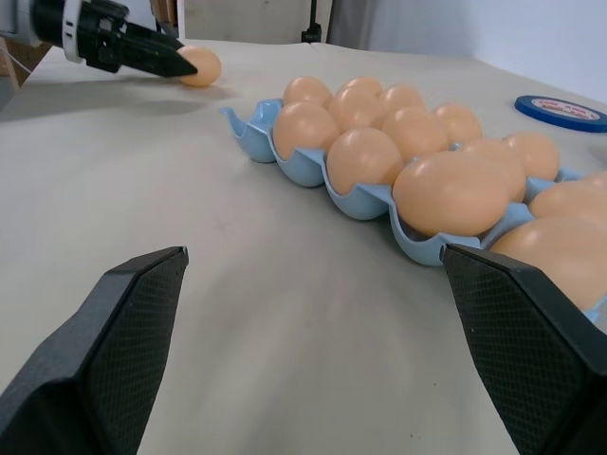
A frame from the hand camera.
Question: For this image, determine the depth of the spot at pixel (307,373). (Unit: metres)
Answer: 0.142 metres

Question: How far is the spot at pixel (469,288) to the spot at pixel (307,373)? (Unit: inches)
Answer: 3.0 inches

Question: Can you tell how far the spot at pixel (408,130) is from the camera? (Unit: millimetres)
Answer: 225 millimetres

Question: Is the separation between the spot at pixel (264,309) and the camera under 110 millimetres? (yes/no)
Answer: No

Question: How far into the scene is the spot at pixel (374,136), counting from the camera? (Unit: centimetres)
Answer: 21.0 centimetres

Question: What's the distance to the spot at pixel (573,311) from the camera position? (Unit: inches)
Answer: 2.6 inches

